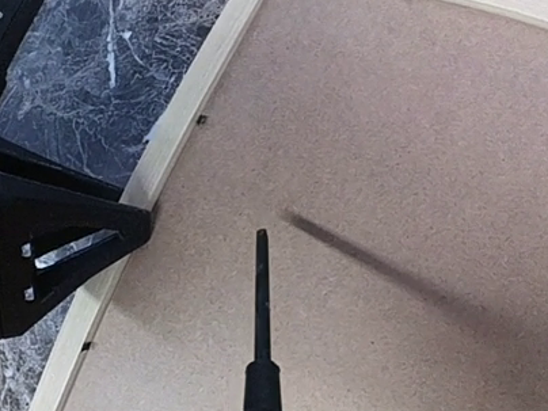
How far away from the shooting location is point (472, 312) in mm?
166

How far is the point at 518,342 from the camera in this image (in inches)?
6.14

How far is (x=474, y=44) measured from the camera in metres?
0.197

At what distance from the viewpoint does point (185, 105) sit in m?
0.242

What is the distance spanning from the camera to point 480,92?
0.190 m

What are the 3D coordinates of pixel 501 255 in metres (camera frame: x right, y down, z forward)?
(0.090, 0.019, 0.168)

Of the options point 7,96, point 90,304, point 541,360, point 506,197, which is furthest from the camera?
point 7,96

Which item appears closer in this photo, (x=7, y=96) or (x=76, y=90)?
(x=76, y=90)

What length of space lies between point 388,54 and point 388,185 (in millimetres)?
66

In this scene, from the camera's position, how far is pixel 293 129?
21.7cm

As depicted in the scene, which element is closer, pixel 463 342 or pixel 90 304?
pixel 463 342

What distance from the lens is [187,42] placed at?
10.51 inches

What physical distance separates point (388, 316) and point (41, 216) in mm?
140

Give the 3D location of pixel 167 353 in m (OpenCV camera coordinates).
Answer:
(-0.050, 0.069, 0.206)

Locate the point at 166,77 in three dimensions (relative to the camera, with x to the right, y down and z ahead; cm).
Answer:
(-6.4, -7.6, 26.5)

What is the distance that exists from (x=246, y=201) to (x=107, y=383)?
0.379 ft

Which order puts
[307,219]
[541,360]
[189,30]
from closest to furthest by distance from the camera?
[541,360] < [307,219] < [189,30]

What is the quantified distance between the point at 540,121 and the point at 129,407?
231 millimetres

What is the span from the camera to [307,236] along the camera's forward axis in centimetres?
19.9

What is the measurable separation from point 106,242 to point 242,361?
3.15 inches

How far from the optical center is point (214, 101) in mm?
238

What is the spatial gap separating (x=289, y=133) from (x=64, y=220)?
0.109 metres

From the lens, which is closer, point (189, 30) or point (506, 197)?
point (506, 197)
